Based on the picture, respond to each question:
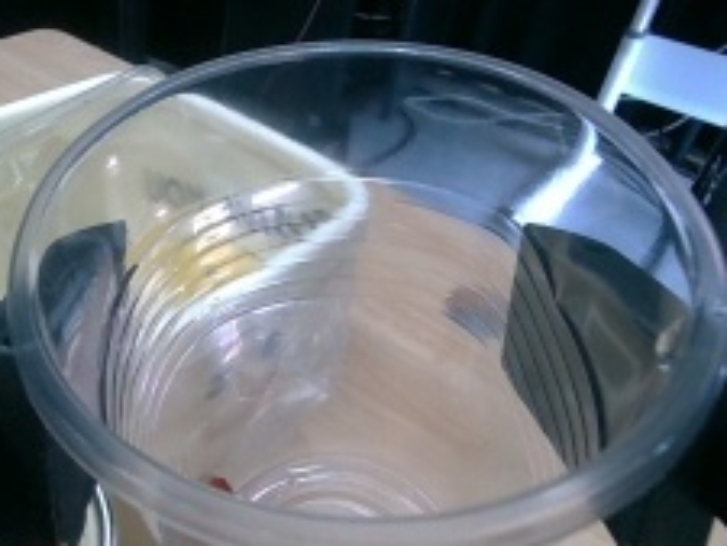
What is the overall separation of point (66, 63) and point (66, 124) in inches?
15.43

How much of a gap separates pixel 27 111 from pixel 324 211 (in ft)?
0.673

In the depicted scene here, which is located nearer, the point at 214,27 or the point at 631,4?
the point at 214,27

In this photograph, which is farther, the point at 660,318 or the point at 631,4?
the point at 631,4

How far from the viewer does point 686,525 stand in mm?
83

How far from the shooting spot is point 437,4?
5.940ft

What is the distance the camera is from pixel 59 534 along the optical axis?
7.5cm

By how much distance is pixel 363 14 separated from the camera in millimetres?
1754

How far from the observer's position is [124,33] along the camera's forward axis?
1459 millimetres

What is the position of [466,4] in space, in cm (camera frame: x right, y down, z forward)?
(30.3, -80.5, 214.4)

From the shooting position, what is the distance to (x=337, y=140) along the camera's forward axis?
0.457 feet

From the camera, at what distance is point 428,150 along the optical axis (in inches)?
5.40

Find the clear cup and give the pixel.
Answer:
(369,327)

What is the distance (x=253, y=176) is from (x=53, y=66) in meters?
0.594

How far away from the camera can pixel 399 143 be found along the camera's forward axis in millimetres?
139

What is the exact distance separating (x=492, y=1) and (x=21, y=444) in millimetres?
2220

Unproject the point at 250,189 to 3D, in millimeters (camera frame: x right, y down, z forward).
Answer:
(-23, -17, 140)

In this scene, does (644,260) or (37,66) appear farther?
(37,66)
